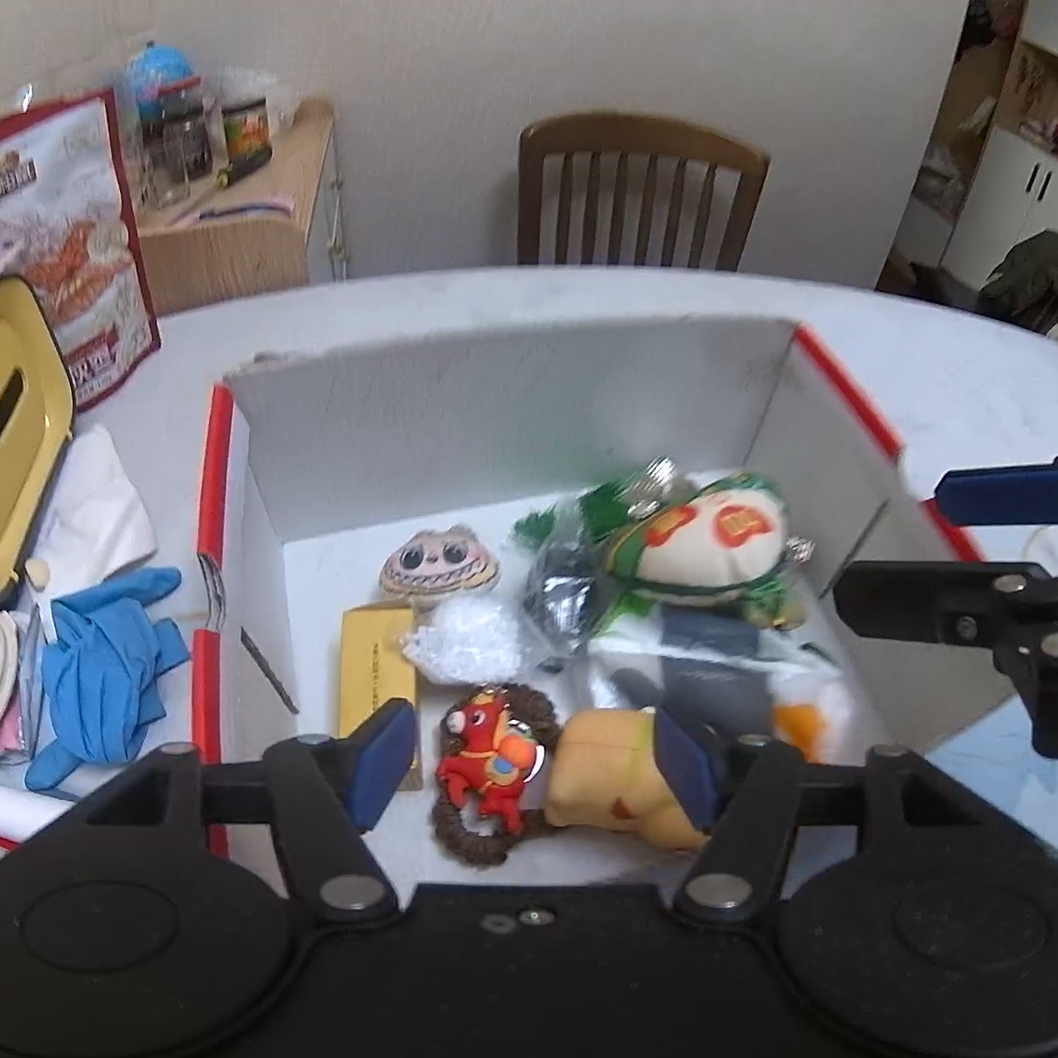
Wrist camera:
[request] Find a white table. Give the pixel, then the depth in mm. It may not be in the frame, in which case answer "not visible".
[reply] [968, 366], 496 mm
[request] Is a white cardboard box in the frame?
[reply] yes
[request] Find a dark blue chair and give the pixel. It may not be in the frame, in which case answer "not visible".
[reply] not visible
